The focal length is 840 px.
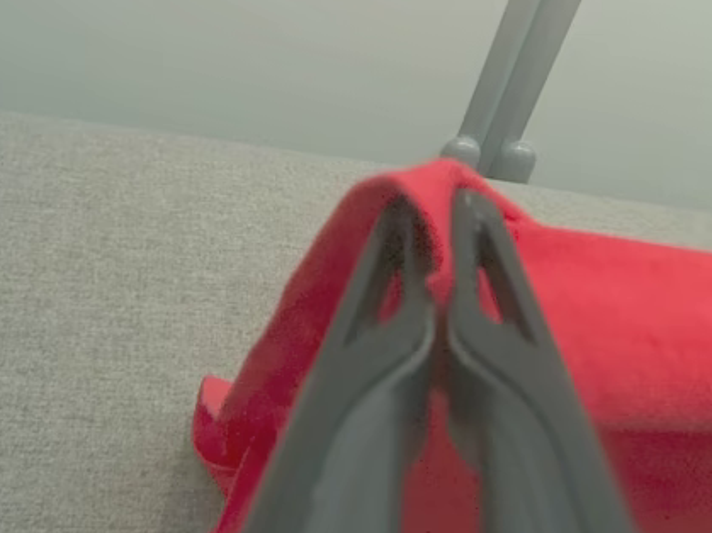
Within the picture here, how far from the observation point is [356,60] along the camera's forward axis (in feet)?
2.471

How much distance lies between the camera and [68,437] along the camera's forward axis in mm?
283

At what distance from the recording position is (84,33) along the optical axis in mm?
700

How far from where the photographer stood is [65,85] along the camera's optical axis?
72.9 cm

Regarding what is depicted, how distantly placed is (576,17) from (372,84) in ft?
0.680

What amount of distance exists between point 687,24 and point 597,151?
16.2 centimetres

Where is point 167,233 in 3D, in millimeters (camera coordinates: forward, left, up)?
(378, 84, 16)

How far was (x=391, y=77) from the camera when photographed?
2.528ft

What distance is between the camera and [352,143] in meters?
0.809

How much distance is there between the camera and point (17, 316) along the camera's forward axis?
0.317 metres

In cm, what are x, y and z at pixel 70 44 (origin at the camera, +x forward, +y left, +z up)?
(70.4, 24.3, 19.0)

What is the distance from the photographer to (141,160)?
429mm

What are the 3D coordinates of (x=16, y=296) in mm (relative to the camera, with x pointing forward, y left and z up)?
(325, 128, -10)

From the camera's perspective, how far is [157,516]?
0.886 feet
